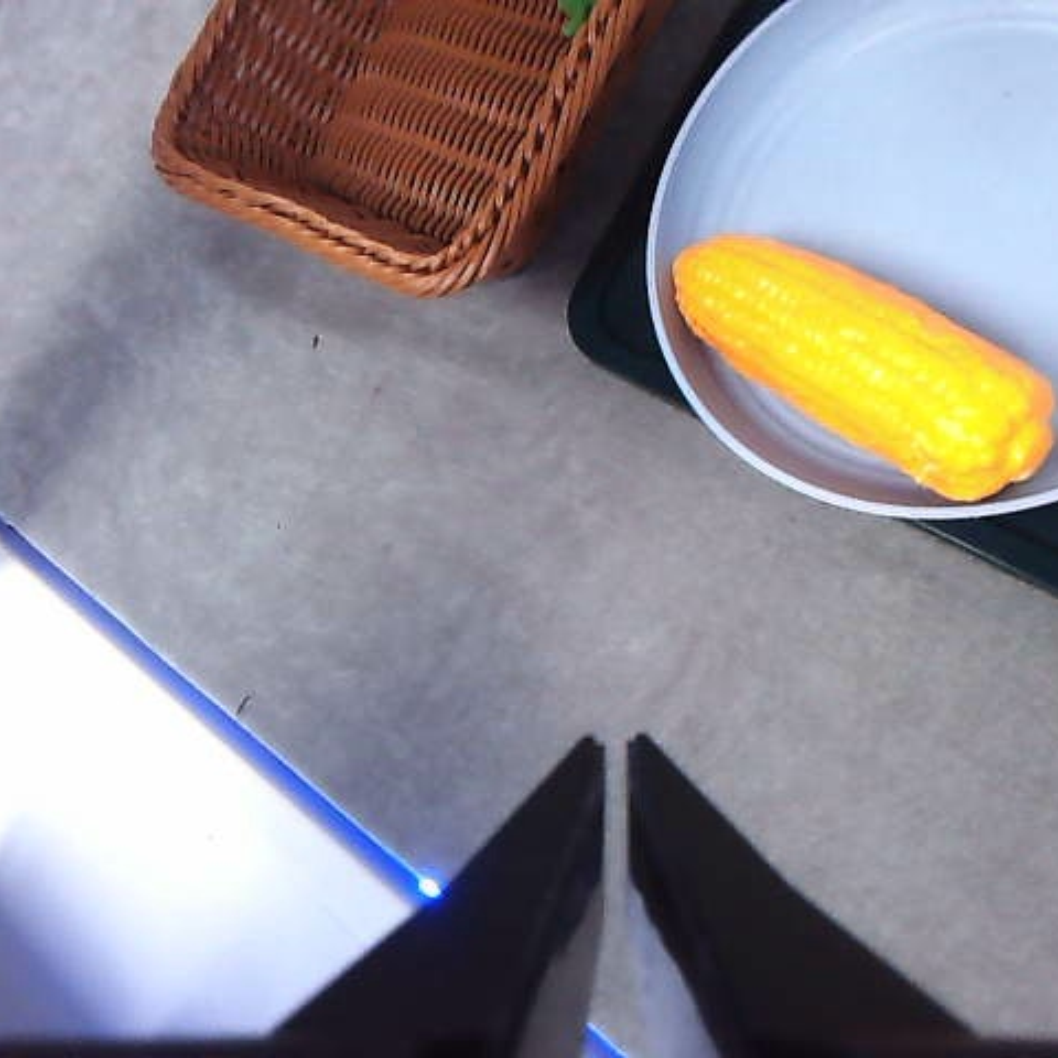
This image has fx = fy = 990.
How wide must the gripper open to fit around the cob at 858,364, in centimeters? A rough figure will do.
Side to side, the width of the cob at 858,364 is about 5 cm.
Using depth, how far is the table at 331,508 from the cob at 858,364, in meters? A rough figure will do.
The estimated distance from the cob at 858,364 to the table at 331,508 is 0.23 m.
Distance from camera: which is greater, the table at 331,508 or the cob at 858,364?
As for the table at 331,508 and the cob at 858,364, the farther away is the table.
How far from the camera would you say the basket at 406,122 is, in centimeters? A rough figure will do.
The distance between the lens and the basket at 406,122 is 44 cm.
